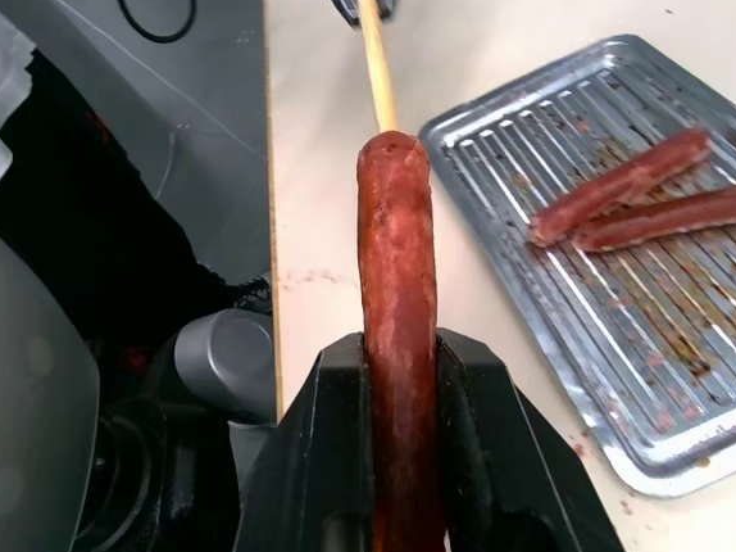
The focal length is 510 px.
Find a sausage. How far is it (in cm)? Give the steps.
Position in the image: (682, 150)
Edges: (530, 234), (709, 139)
Size in the image = √((709 − 530)² + (234 − 139)²) = 203 px
Physical size ≈ 9.0 cm
Distance = focal length × physical size / size in the image = 510 × 9.0 / 203 = 22.6 cm
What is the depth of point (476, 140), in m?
0.281
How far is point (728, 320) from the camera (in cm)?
20.0
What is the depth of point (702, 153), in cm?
22.7
